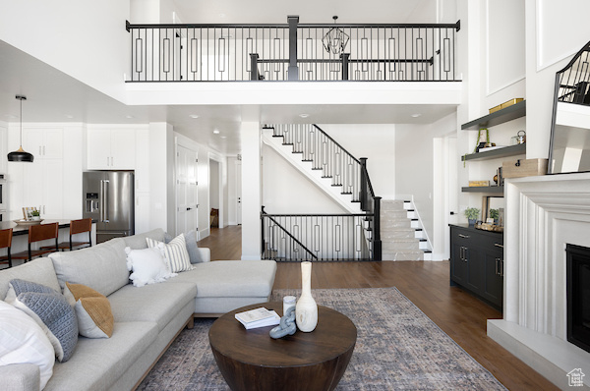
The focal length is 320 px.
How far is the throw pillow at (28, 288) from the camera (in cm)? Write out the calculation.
Opposite edges: (5, 300), (54, 289)
Actual span ≈ 27.8 cm
Span in pixels = √((54 - 5)² + (300 - 289)²) = 50 px
Depth = focal length × actual span / span in pixels = 320 × 27.8 / 50 = 177.9 cm
